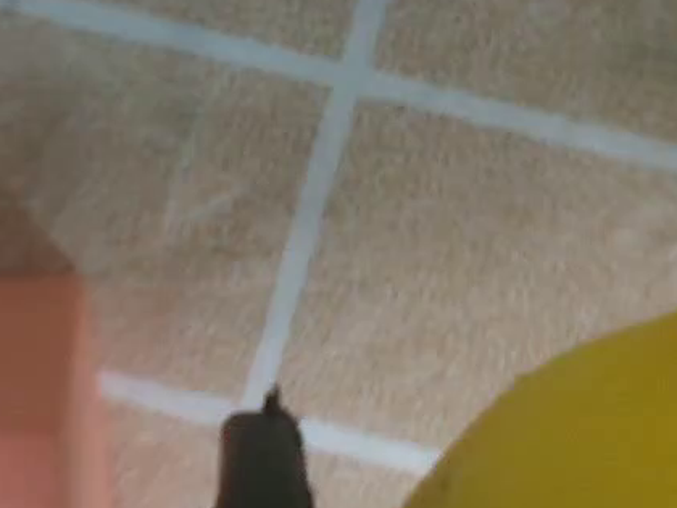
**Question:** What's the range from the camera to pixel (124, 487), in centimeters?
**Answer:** It's about 16.1 cm away.

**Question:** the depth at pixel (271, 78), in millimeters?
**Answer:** Close to 143 mm.

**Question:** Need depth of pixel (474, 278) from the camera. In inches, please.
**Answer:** 6.1 in from the camera.

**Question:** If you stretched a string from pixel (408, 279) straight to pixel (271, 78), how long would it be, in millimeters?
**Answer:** Best guess: 26 mm.

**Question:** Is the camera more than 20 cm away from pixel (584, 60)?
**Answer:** no

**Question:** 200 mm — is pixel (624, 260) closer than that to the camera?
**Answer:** yes

